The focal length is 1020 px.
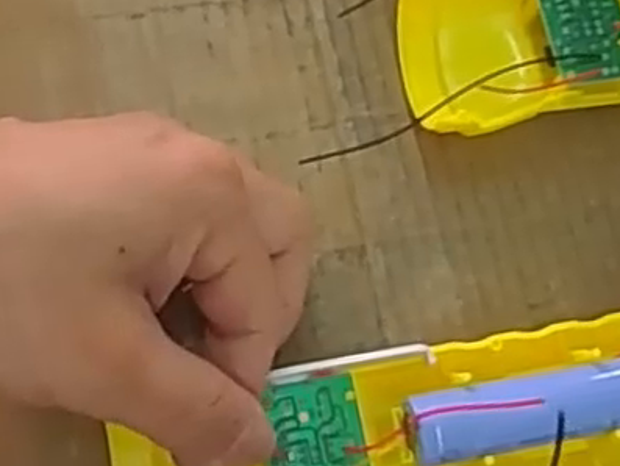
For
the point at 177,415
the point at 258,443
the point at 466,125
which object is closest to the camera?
the point at 177,415

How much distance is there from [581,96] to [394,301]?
0.260ft

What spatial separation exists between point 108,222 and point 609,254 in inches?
6.16

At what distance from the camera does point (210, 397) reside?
0.751 ft

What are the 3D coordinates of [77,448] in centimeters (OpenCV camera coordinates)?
(-6.2, 5.7, 27.9)

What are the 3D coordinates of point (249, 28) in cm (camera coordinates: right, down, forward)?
(-1.9, -6.3, 31.1)

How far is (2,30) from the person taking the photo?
30.9cm

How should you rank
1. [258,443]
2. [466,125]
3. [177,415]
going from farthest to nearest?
[466,125] → [258,443] → [177,415]

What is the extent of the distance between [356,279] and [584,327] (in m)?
0.064

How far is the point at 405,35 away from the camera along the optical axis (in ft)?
0.974

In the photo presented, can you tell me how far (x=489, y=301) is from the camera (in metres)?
0.295

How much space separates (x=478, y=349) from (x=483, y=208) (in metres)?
0.048

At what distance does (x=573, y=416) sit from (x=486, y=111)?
0.083 metres

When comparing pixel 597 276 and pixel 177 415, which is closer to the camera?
pixel 177 415

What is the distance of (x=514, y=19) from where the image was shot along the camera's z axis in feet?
0.984

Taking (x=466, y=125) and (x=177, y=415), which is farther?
(x=466, y=125)

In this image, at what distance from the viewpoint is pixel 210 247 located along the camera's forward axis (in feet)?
0.740

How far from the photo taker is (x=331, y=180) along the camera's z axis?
30.1cm

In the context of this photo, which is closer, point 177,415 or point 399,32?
point 177,415

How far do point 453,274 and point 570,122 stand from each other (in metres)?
0.059

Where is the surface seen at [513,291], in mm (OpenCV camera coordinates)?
(58, 16, 295)

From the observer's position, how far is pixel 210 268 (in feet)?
0.752

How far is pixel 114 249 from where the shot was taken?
0.211 metres
